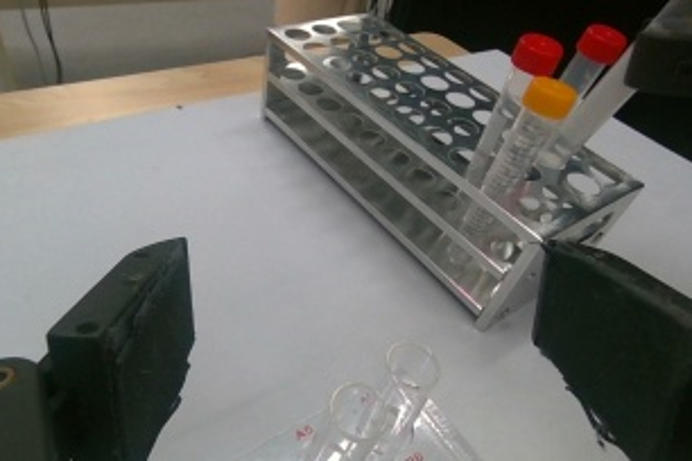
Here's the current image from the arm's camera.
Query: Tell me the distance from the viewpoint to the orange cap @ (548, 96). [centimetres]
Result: 21.2 centimetres
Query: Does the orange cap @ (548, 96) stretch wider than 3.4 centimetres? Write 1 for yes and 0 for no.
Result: 0
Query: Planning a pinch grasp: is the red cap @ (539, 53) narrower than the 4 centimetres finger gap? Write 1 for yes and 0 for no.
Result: 1
